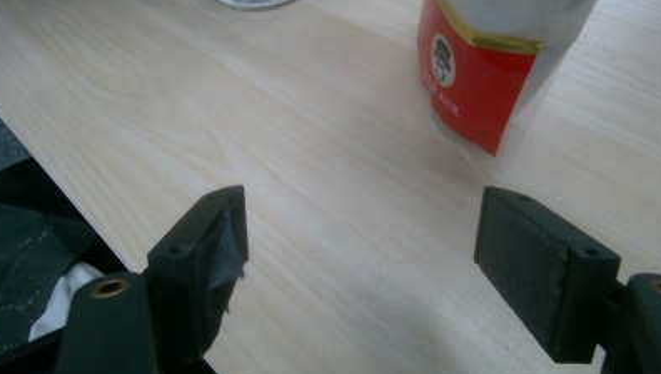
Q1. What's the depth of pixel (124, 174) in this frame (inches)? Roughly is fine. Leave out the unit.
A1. 7

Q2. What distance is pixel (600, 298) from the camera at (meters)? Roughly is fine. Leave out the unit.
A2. 0.07

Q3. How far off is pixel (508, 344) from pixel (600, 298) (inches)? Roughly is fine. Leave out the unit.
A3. 3

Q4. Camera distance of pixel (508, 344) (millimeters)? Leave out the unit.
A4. 129

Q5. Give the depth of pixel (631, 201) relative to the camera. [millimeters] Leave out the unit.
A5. 156

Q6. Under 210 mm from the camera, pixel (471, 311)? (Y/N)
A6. Y

